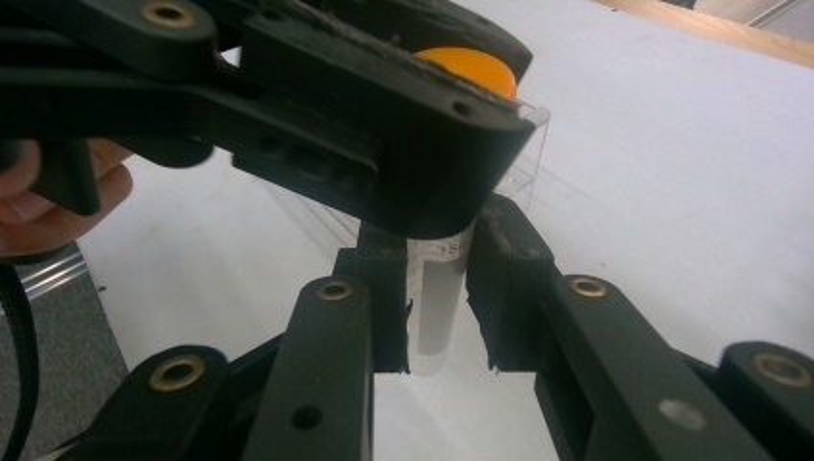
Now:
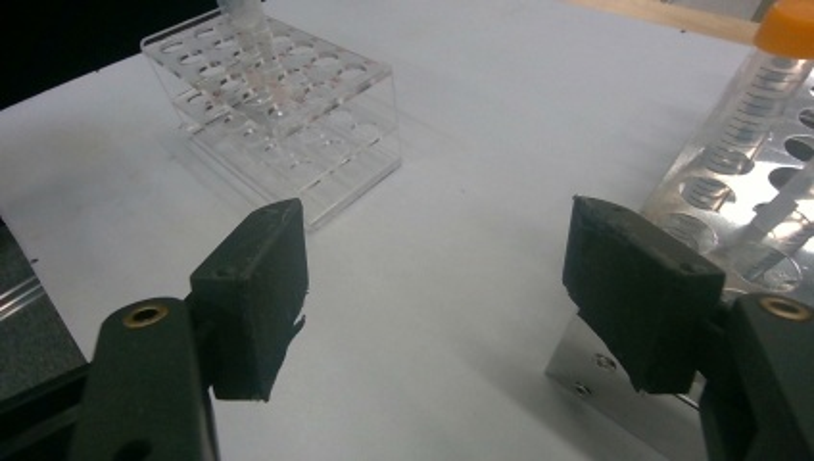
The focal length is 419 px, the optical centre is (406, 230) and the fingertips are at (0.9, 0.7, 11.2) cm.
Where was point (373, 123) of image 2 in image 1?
[509, 177]
